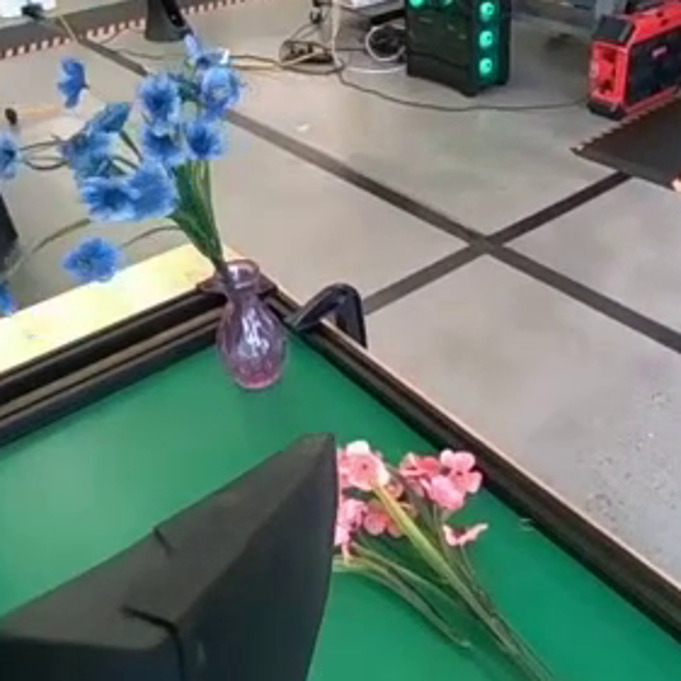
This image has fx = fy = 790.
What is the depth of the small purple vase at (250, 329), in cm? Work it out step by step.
Physical size ≈ 11.1 cm
Edges: (250, 262), (250, 388)
Size in the image = 388 - 262 = 126 px
Depth = focal length · physical size / size in the image = 790 · 11.1 / 126 = 69.6 cm
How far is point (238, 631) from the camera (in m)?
0.068
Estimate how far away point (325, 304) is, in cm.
74.8
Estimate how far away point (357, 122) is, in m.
3.255
